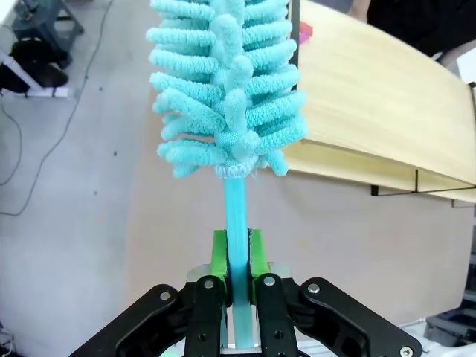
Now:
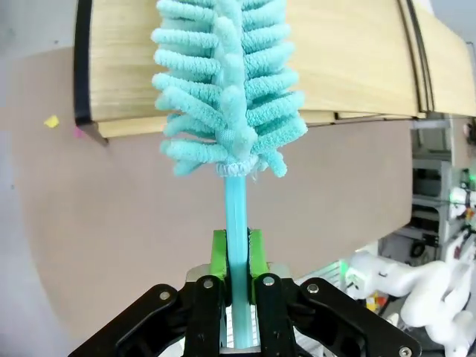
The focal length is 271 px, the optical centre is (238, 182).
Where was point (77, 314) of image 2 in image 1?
hidden
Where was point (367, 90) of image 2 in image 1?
[439, 158]
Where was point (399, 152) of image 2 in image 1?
[460, 237]
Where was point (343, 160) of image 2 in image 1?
[411, 235]
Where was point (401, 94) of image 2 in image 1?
[464, 166]
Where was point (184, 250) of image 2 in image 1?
hidden
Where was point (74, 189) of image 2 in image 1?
[186, 202]
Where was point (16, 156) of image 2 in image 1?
[141, 159]
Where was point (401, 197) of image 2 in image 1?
[455, 280]
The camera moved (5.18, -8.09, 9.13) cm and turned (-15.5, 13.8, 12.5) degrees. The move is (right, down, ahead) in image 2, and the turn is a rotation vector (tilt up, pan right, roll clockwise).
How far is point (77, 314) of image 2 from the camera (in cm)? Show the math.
In image 1: hidden, so can't triangulate
Estimated depth: about 45.0 cm
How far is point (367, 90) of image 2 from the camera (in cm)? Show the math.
In image 1: (439, 158)
Lens distortion: too large to triangulate
Estimated depth: about 25.7 cm
